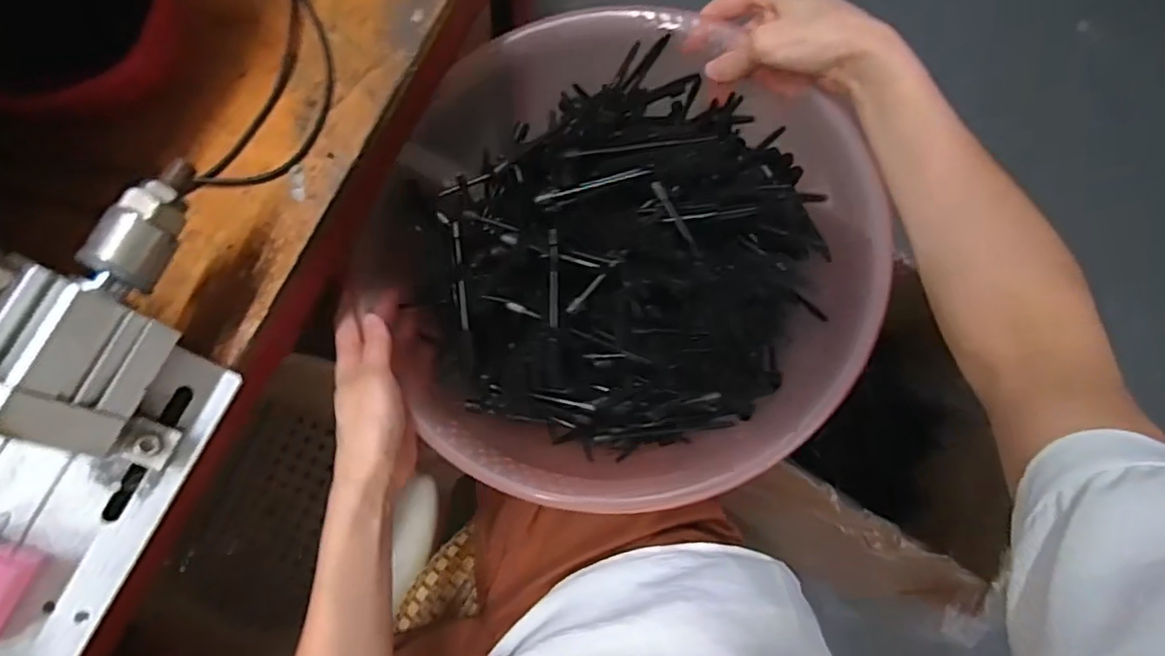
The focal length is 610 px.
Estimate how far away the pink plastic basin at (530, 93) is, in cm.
42.4
